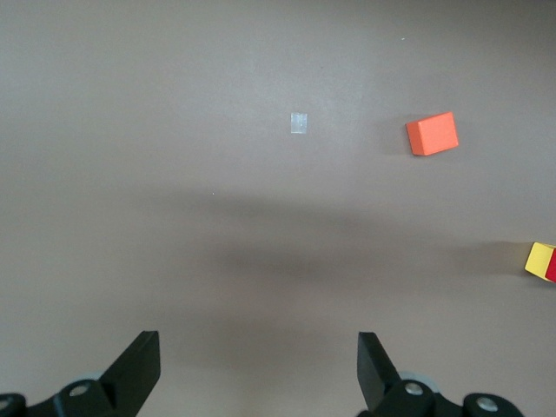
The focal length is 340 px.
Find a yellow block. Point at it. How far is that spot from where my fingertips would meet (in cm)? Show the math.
Where the fingertips would meet: pixel (259, 339), depth ~ 16.4 cm
Yellow block: pixel (541, 251), depth ~ 52.2 cm
Ahead = object depth - fingertip depth = 52.2 - 16.4 = 35.8 cm
Right of the fingertips ~ 41.8 cm
Down from the fingertips ~ -0.1 cm
Distance = sqrt(ahead**2 + right**2 + down**2) = sqrt(35.8**2 + 41.8**2 + (-0.1)**2) = 55.0 cm
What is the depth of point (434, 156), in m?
0.52
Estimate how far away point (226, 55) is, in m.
0.49
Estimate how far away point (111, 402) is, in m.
0.10
